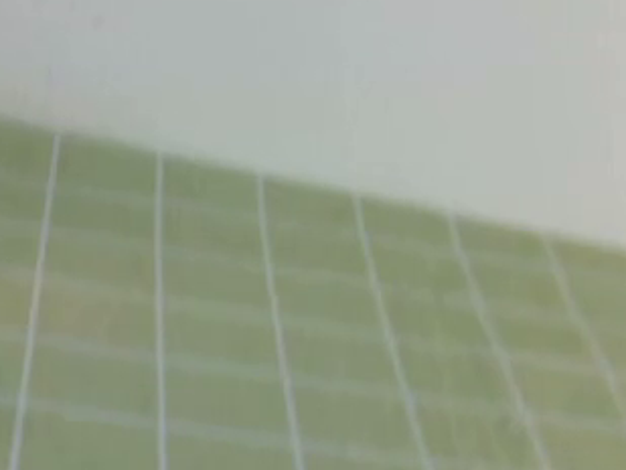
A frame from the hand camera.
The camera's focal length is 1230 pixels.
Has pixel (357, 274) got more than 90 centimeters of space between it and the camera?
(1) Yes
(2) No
(2) No
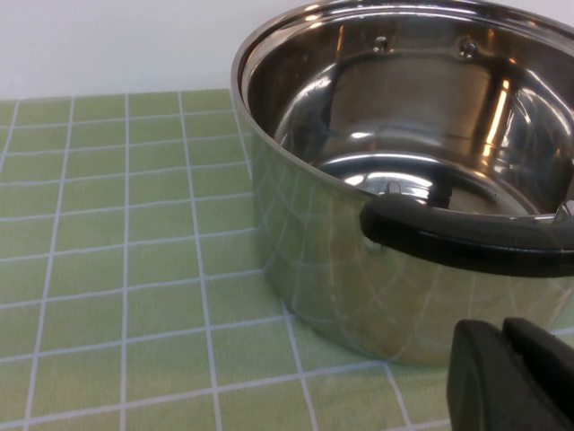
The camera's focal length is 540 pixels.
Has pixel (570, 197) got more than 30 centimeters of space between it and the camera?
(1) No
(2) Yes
(2) Yes
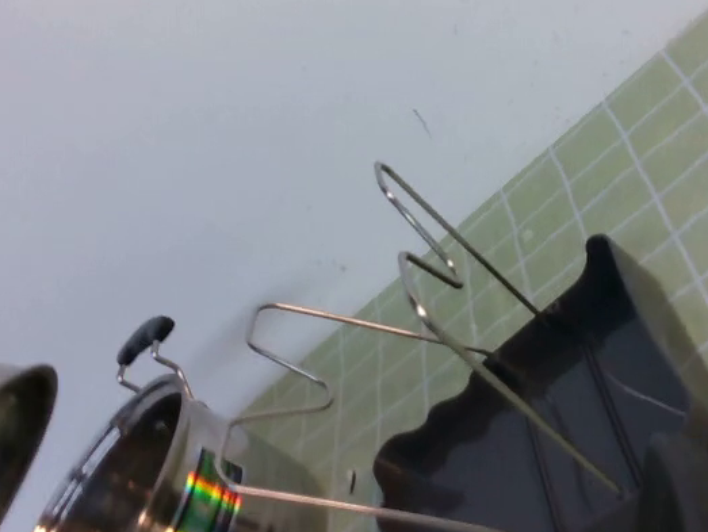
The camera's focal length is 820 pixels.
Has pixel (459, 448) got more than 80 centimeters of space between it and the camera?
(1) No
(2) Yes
(1) No
